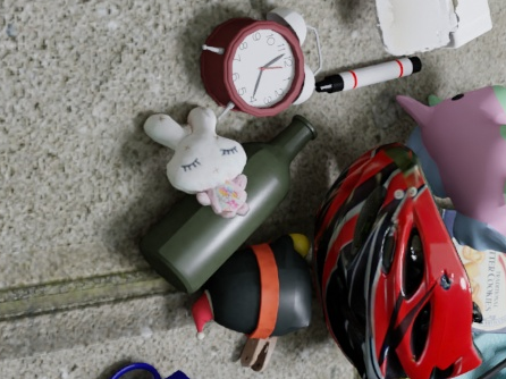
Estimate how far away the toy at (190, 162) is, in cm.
96.5
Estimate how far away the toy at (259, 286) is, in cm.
104.1
